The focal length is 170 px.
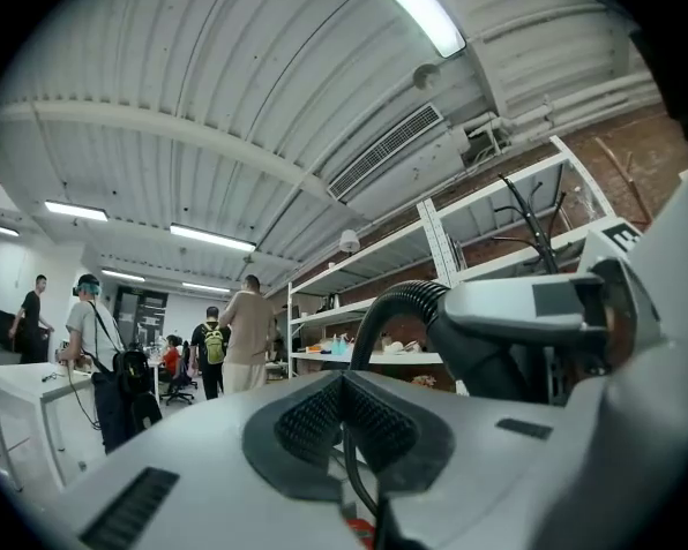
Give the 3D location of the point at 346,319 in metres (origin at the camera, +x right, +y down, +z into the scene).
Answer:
(0.040, 0.599, 2.267)

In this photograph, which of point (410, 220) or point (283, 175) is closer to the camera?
point (283, 175)

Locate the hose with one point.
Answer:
(388, 306)

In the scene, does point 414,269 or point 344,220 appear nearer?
point 414,269

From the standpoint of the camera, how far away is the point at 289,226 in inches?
107.52

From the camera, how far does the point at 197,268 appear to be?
3.601 meters

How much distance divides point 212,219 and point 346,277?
2248 mm

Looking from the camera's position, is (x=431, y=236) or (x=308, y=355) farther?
(x=308, y=355)

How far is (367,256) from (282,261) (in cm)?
260.0

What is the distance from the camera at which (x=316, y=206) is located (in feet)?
7.864

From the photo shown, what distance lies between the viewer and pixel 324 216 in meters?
2.594

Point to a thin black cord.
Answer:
(357, 477)

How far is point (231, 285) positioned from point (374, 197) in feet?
15.095

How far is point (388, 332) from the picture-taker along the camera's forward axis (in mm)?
1907

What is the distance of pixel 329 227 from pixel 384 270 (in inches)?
55.10

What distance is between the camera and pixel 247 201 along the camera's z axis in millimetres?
2091

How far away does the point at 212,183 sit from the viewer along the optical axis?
171.1 centimetres

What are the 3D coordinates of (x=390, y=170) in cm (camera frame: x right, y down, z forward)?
(45.3, -102.3, 153.6)

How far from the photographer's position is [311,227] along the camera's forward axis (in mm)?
2831
